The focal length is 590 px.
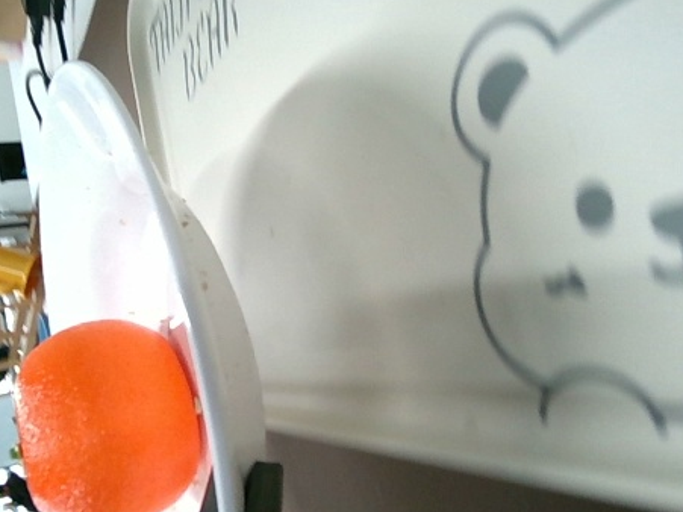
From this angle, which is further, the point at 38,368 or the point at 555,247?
the point at 38,368

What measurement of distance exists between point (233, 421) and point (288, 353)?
12.4 centimetres

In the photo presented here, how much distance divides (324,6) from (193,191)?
0.530ft

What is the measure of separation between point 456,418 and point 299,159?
117 millimetres

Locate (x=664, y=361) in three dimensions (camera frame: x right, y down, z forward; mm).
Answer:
(65, 21, 123)

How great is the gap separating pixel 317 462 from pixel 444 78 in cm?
17.1

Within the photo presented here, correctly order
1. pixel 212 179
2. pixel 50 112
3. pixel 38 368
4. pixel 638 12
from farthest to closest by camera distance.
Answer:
pixel 212 179 → pixel 50 112 → pixel 38 368 → pixel 638 12

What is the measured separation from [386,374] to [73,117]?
142 millimetres

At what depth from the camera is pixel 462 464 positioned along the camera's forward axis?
0.176 metres

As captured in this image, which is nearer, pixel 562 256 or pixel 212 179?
pixel 562 256

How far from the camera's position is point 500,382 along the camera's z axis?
16.0 cm

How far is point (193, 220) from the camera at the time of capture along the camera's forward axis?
159 mm

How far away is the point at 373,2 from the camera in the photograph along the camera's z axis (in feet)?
0.612

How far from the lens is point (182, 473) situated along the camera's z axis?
183mm

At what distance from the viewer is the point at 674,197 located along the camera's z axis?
0.389ft

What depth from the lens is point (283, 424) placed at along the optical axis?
27.5 cm

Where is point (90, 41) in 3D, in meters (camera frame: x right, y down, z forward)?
(-0.230, -0.196, 0.525)

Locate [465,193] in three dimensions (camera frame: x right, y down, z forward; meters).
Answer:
(0.033, -0.017, 0.164)

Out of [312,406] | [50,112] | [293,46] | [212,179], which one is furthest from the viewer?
[212,179]

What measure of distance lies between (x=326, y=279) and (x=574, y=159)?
113 millimetres

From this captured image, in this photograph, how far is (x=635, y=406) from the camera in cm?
12.9

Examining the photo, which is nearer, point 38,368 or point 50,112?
point 38,368

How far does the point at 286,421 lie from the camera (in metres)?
0.271
